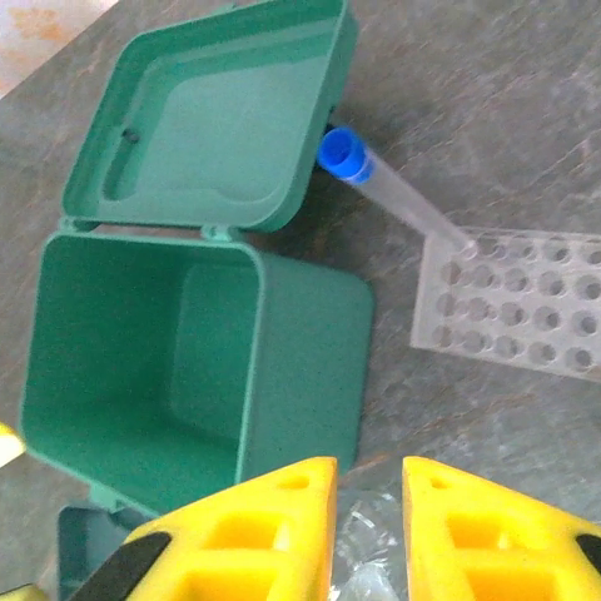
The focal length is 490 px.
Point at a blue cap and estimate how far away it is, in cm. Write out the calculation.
Pixel: (343, 155)
Opposite edges: (323, 139), (371, 173)
Size in the image = √((371 − 323)² + (173 − 139)²) = 59 px
Real size ≈ 2.1 cm
Depth = focal length × real size / size in the image = 490 × 2.1 / 59 = 17.4 cm
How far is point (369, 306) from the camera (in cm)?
34.3
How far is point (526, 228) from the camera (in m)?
0.304
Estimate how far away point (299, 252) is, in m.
0.390
